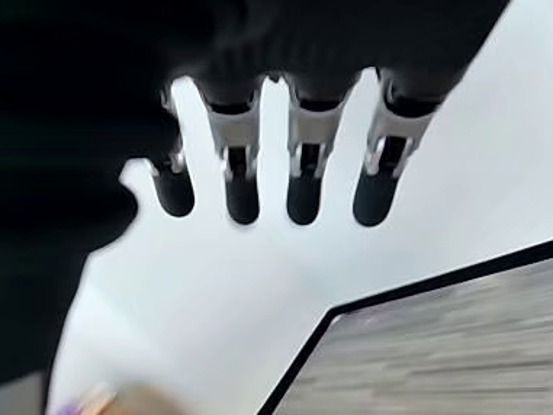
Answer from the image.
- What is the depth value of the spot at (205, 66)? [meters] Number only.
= 0.079
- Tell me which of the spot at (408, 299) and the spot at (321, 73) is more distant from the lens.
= spot at (408, 299)
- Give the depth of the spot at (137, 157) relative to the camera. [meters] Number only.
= 0.065
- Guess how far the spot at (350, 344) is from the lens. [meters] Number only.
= 1.441
